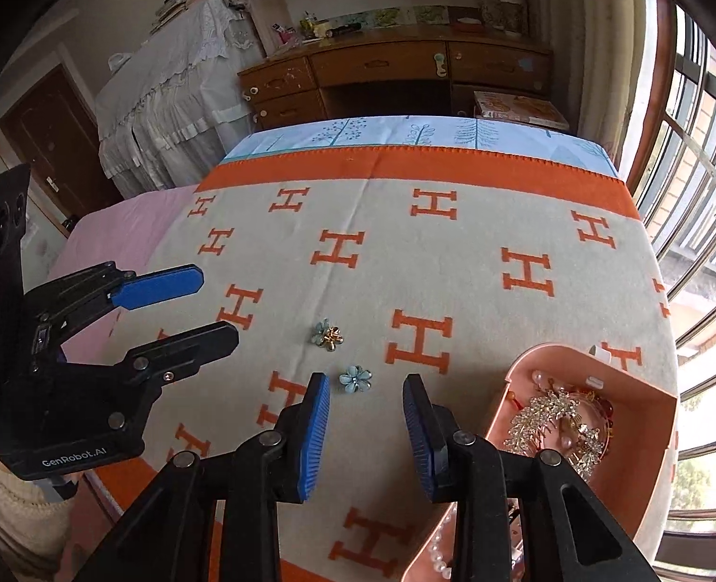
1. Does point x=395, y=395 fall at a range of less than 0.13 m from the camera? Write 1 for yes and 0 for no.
0
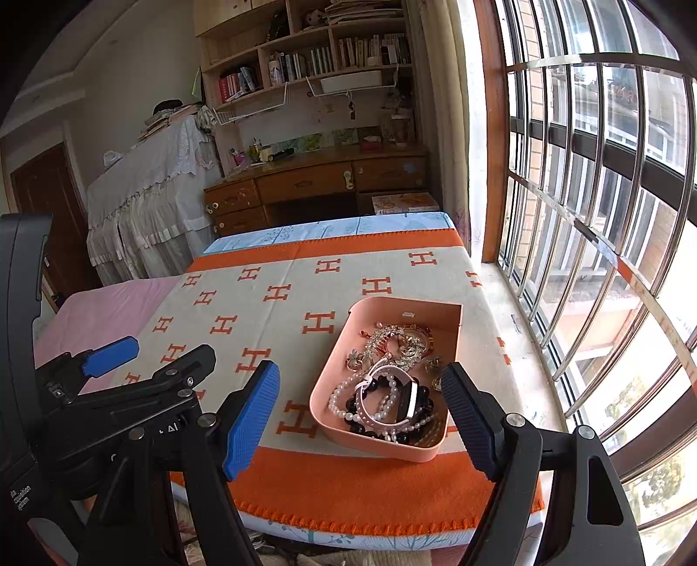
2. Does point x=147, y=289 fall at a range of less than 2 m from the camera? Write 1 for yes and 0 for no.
1
